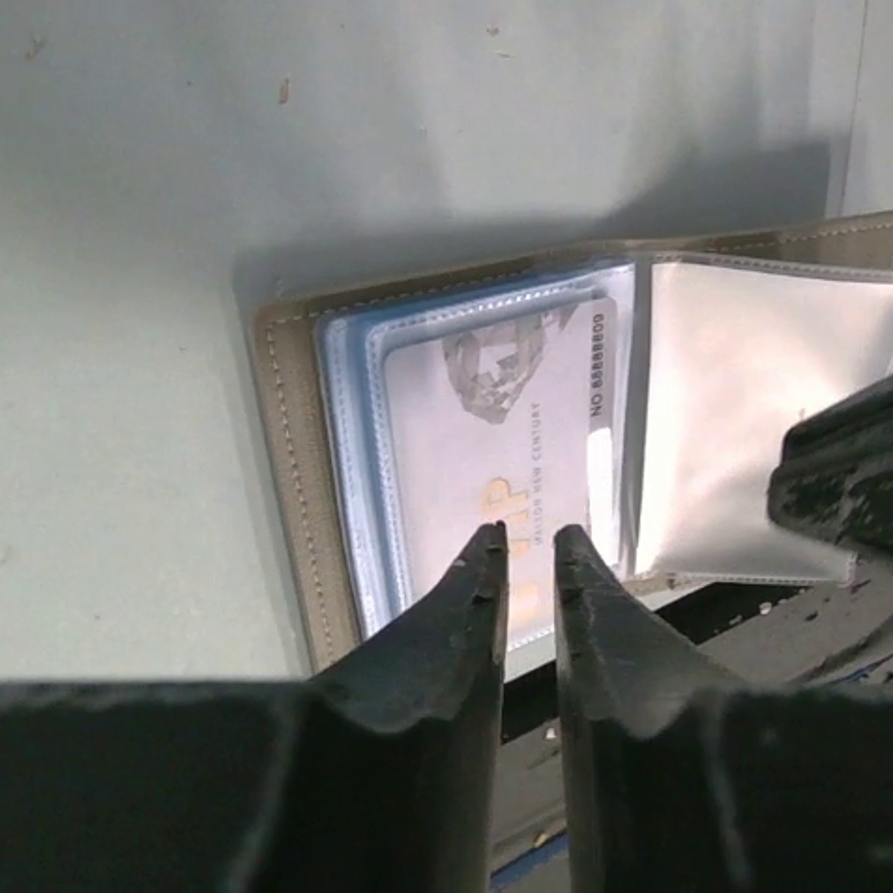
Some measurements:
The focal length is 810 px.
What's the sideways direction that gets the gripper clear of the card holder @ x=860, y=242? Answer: Left
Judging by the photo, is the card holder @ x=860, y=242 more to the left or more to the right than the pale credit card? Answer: Right
